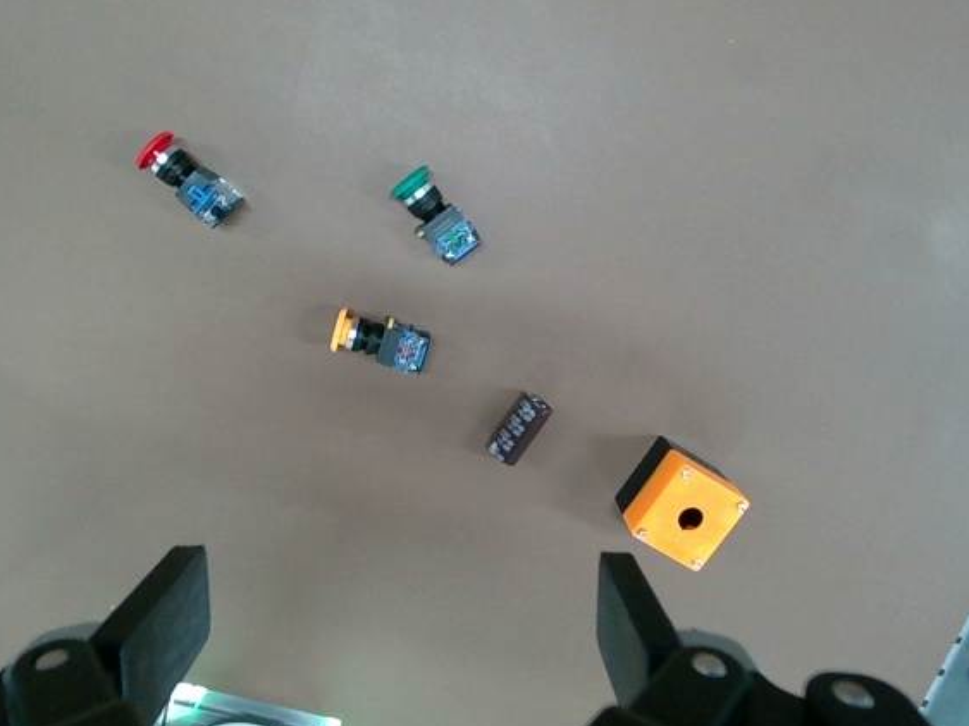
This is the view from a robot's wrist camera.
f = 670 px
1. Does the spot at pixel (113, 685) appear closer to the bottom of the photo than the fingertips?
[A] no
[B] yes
[B]
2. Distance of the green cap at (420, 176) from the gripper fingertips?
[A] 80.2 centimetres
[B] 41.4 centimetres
[B]
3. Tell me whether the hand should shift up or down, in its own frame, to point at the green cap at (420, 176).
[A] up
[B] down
[A]
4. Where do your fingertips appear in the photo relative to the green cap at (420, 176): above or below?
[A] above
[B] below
[B]
